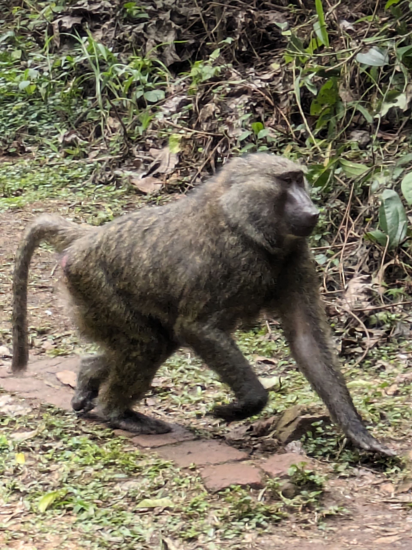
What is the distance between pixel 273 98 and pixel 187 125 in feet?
2.80

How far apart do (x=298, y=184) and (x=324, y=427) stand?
3.88ft

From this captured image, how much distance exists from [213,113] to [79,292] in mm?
3612

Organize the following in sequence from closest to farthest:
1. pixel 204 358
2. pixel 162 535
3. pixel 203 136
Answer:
pixel 162 535
pixel 204 358
pixel 203 136

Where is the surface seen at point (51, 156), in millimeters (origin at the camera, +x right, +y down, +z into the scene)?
(-1566, -1204, 7797)

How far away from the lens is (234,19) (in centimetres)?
798

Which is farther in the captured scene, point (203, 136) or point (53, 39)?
point (53, 39)

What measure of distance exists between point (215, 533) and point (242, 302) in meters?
1.14

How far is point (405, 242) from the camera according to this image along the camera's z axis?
17.1ft

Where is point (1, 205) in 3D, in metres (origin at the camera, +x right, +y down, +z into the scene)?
(-1.82, -0.62, 6.82)

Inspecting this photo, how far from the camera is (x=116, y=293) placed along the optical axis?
369 centimetres

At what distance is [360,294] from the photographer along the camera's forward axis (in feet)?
16.9

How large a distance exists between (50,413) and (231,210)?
4.48 ft

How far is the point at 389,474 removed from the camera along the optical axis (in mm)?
3334

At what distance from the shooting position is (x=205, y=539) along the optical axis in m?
2.70

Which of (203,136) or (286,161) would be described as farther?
(203,136)

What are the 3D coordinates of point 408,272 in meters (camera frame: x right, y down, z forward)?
(1.36, -0.02, 5.18)

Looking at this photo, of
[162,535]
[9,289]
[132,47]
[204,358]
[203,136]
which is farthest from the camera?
[132,47]

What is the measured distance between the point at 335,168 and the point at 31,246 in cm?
267

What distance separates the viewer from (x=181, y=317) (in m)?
3.55

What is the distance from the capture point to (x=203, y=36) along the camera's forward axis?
8250mm

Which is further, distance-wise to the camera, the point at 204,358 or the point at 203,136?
the point at 203,136

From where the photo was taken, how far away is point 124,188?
708cm
